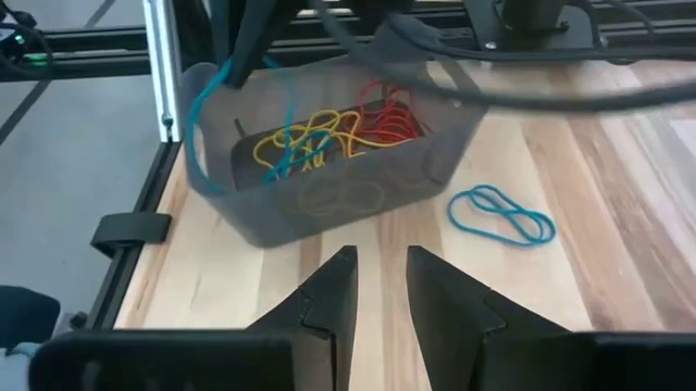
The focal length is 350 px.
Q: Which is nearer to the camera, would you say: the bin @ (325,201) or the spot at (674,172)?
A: The bin @ (325,201), it seems.
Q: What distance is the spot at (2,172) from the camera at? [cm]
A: About 144.1 cm.
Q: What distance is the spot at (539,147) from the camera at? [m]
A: It's about 0.311 m away.
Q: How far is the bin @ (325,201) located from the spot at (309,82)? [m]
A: That's roughly 0.181 m.
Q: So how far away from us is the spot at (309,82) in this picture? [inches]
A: The depth is 14.6 in.
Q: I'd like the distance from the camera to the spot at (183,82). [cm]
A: Somewhere near 27.8 cm.
